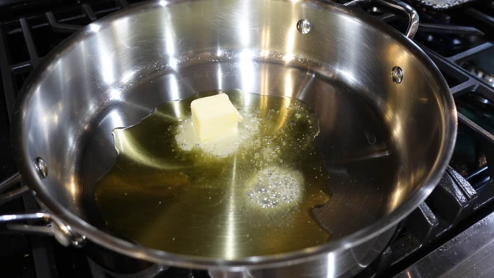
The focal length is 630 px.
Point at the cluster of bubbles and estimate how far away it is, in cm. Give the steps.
Position in the image: (274, 188)
Edge pixels: (246, 192), (301, 184)
Size in pixels = sqrt((301 - 246)^2 + (192 - 184)^2) = 56 px
True size ≈ 3.8 cm
Depth = focal length * true size / size in pixels = 630 * 3.8 / 56 = 42.8 cm
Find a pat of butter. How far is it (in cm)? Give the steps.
Position in the image: (214, 117)
Edge pixels: (192, 113), (239, 121)
Size in pixels = sqrt((239 - 192)^2 + (121 - 113)^2) = 48 px
True size ≈ 3.5 cm
Depth = focal length * true size / size in pixels = 630 * 3.5 / 48 = 45.9 cm
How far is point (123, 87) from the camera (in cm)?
51.1
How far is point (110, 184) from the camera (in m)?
0.432
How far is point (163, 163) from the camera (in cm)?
44.7
